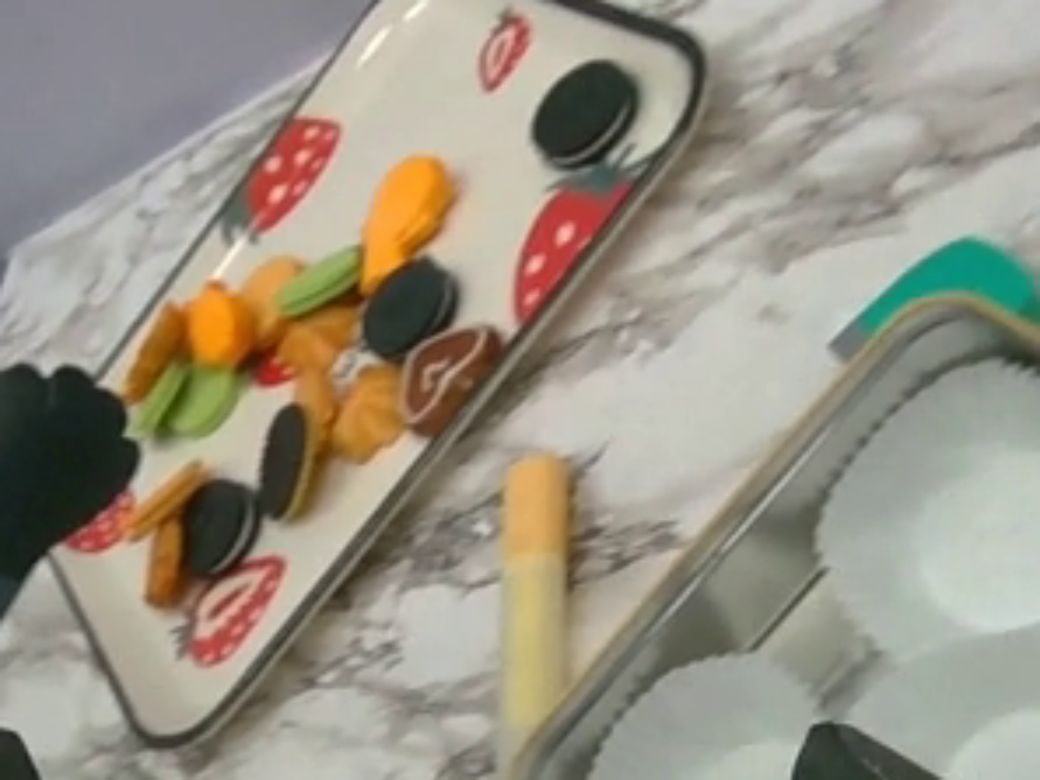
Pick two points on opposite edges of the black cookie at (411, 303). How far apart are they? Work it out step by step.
Physical span ≈ 4.5 cm
Edges: (363, 338), (449, 277)
Span in the image = √((449 − 363)² + (338 − 277)²) = 105 px
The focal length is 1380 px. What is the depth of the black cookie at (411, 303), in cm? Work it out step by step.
Depth = focal length × physical span ÷ span in the image = 1380 × 4.5 ÷ 105 = 59.1 cm
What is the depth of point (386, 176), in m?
0.606
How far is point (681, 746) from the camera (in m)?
0.392
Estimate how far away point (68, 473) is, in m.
0.357
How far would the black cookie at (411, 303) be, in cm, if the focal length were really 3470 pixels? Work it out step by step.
Depth = focal length × physical span ÷ span in the image = 3470 × 4.5 ÷ 105 = 148.7 cm
